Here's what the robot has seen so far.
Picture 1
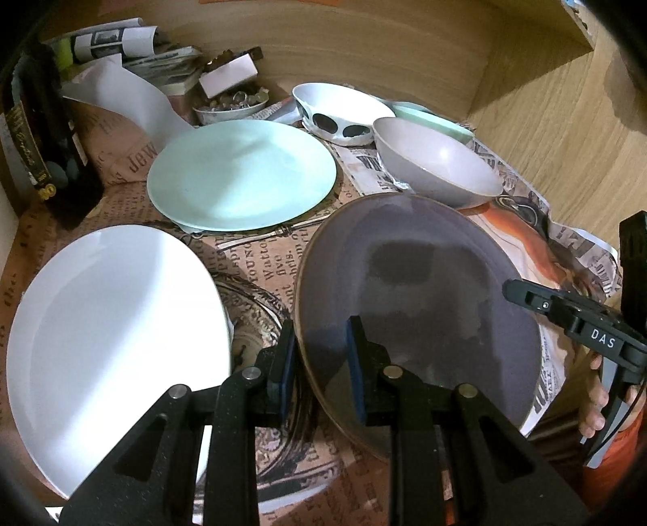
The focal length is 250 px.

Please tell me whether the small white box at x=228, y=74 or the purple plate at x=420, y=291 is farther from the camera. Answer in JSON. {"answer": "small white box"}
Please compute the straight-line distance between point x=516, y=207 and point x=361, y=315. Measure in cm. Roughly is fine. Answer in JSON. {"answer_cm": 36}
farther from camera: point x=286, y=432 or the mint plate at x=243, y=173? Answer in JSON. {"answer": "mint plate at x=243, y=173"}
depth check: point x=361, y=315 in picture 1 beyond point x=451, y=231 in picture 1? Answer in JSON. {"answer": false}
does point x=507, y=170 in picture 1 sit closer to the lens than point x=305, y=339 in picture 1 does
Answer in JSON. {"answer": false}
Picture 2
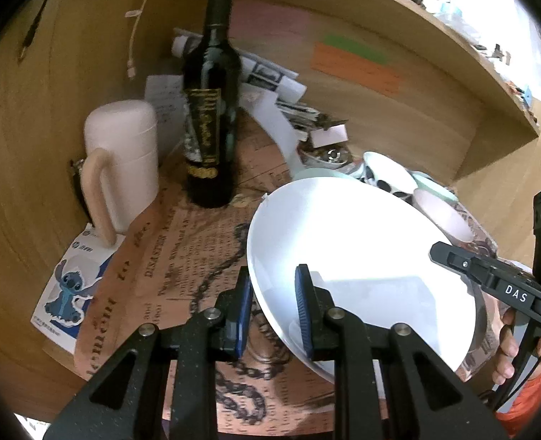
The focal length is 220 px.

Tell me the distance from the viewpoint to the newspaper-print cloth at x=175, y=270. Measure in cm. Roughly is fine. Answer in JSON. {"answer_cm": 21}
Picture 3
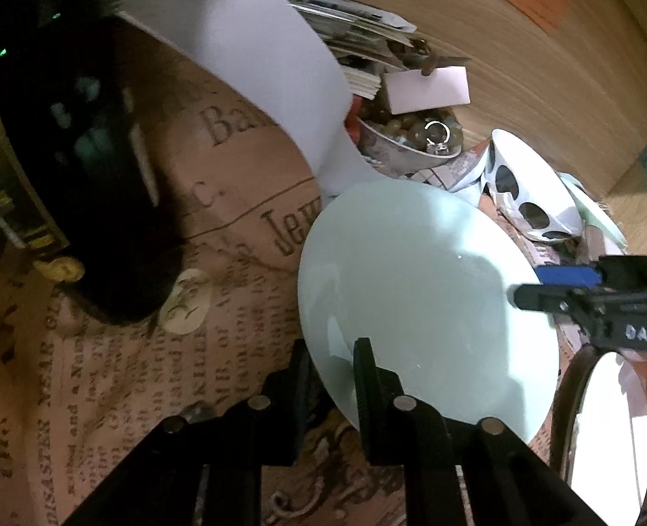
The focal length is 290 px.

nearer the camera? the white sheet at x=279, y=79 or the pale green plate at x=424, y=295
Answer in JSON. {"answer": "white sheet"}
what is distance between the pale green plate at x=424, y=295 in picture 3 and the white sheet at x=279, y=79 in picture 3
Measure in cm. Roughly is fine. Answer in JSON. {"answer_cm": 14}
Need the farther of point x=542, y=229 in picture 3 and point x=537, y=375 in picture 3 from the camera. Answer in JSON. {"answer": "point x=542, y=229 in picture 3"}
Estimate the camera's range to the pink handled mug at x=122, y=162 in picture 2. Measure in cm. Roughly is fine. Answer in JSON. {"answer_cm": 17}
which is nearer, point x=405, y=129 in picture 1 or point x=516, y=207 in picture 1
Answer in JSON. {"answer": "point x=405, y=129 in picture 1"}
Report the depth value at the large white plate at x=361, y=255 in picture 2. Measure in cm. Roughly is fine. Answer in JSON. {"answer_cm": 17}
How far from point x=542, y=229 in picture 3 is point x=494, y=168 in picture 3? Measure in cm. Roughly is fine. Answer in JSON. {"answer_cm": 7}
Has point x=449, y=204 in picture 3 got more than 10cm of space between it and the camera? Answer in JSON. {"answer": true}
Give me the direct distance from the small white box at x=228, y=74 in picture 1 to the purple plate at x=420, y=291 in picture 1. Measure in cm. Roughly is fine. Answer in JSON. {"answer_cm": 32}
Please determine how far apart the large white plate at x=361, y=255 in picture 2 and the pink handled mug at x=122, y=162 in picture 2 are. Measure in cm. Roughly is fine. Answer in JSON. {"answer_cm": 23}
